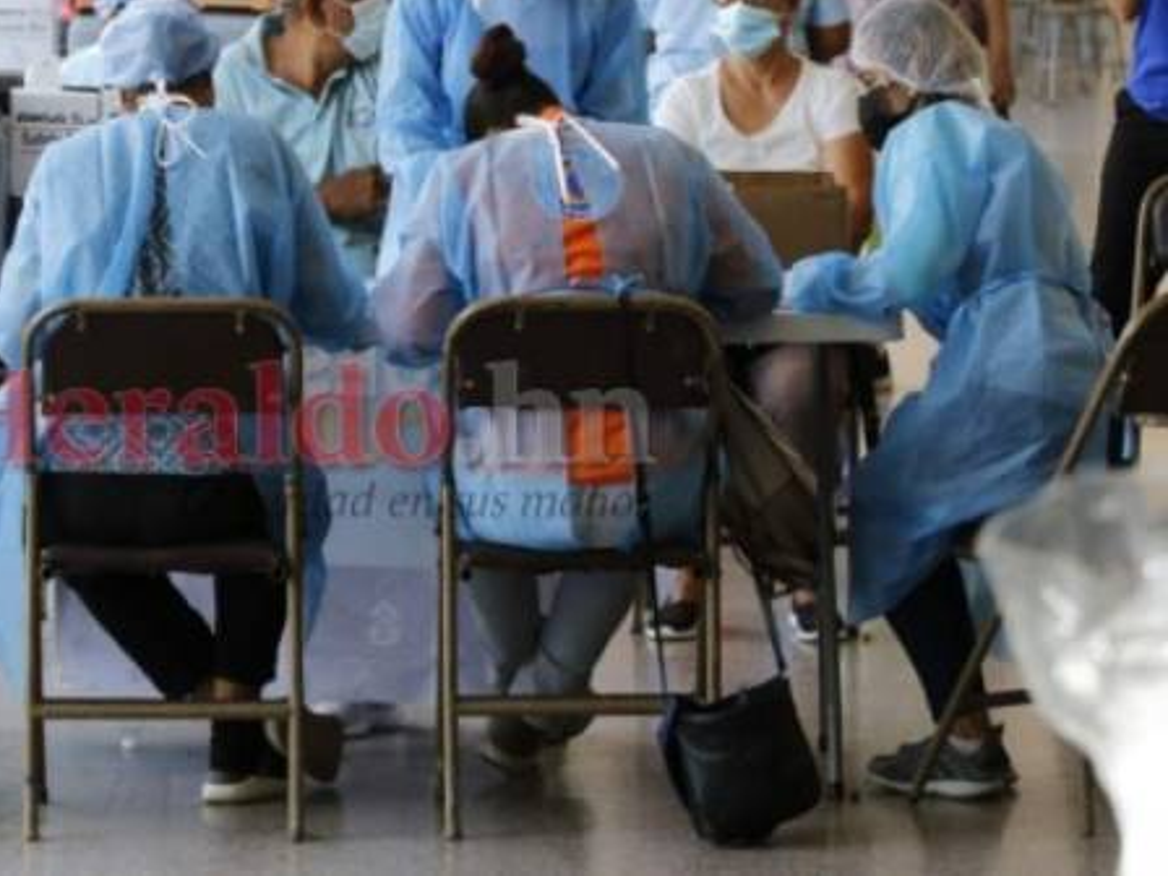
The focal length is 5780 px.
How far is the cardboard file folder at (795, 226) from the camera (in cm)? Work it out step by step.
Endpoints: (736, 196), (845, 197)
Real size ≈ 16.8 cm
Apparent size = √((845 - 736)² + (197 - 196)²) = 109 px
Depth = focal length · real size / apparent size = 5780 · 16.8 / 109 = 890.9 cm
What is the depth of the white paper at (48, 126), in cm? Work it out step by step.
Endpoints: (21, 87), (21, 197)
Real size ≈ 15.7 cm
Apparent size = 197 - 87 = 110 px
Depth = focal length · real size / apparent size = 5780 · 15.7 / 110 = 825.0 cm
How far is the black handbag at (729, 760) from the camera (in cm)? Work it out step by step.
Endpoints: (688, 695), (740, 847)
Real size ≈ 20.7 cm
Apparent size = √((740 - 688)² + (847 - 695)²) = 161 px
Depth = focal length · real size / apparent size = 5780 · 20.7 / 161 = 743.1 cm
